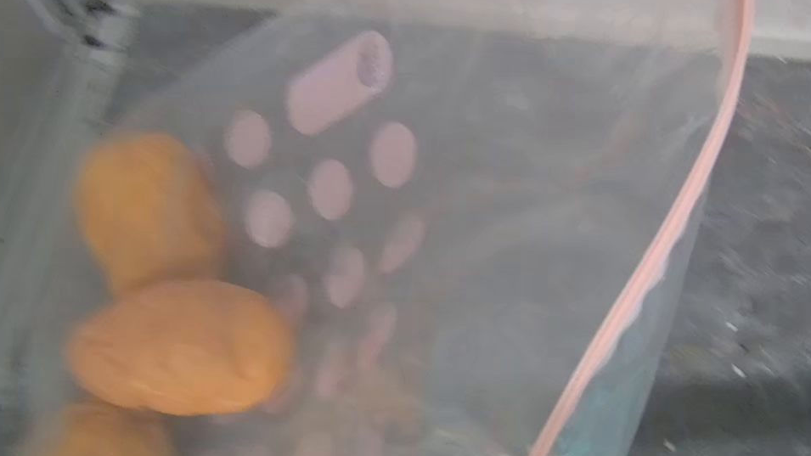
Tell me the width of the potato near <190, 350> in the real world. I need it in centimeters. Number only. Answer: 6.1
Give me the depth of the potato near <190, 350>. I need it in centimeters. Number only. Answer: 26.6
